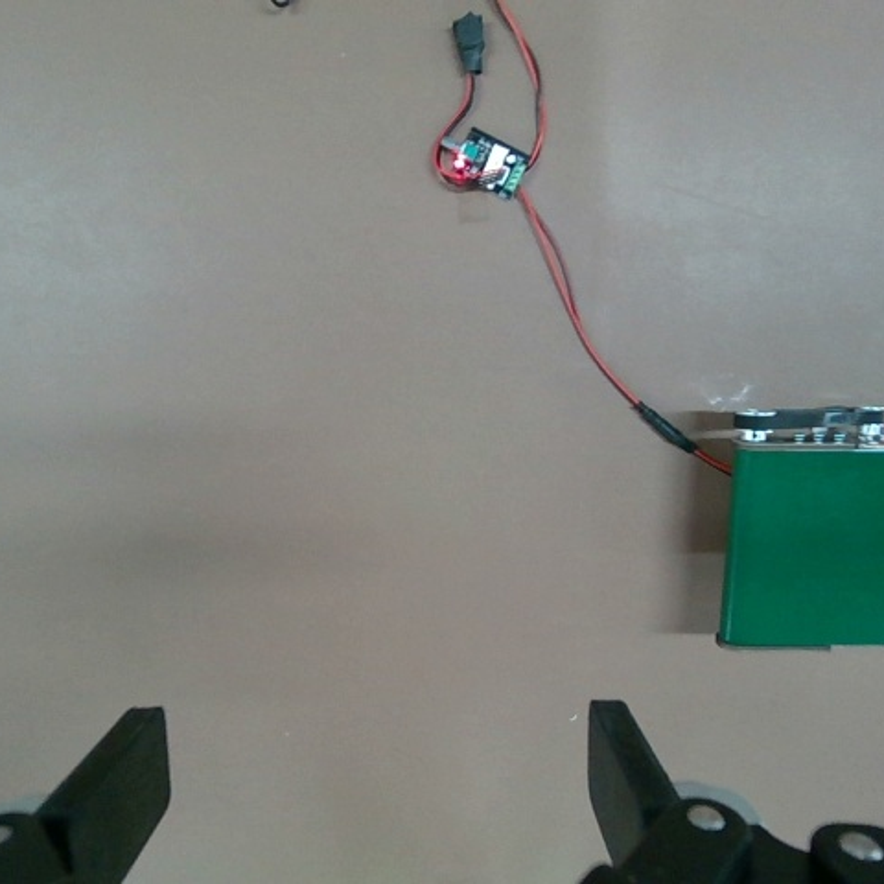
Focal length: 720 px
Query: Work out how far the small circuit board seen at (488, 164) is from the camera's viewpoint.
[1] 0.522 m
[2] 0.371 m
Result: 1
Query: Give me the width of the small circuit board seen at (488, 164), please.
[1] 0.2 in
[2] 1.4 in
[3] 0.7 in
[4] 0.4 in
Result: 2
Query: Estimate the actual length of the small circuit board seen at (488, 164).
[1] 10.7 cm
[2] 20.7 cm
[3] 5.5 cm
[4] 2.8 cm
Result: 3
